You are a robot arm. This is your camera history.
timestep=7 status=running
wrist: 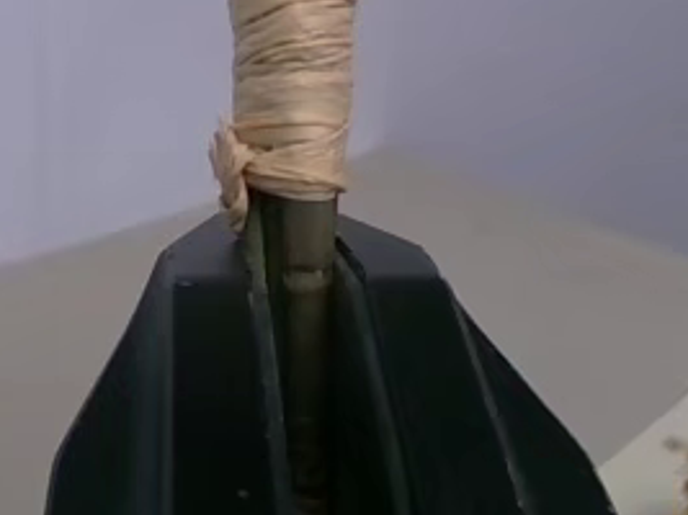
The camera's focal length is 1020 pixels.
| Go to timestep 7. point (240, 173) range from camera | 3 inches. |
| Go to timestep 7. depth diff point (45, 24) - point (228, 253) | 22 inches. |
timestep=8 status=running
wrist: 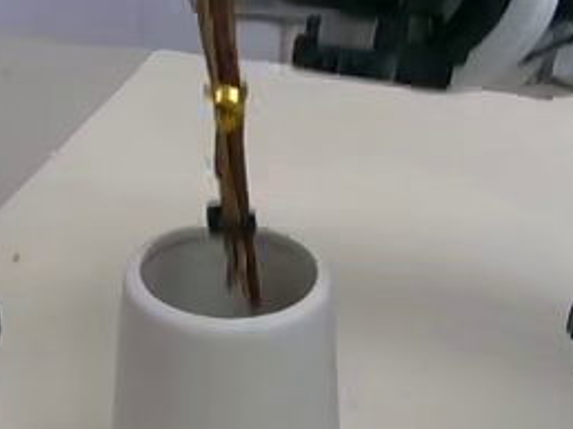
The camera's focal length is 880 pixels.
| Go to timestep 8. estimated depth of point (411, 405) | 15 inches. |
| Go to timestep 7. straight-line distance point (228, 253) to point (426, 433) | 1 inch. |
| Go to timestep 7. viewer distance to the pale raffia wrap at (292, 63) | 3 inches. |
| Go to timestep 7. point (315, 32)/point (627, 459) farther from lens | Point (627, 459). |
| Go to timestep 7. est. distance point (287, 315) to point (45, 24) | 24 inches. |
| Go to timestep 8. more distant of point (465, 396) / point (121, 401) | Point (465, 396). |
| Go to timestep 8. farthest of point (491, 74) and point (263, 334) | Point (491, 74). |
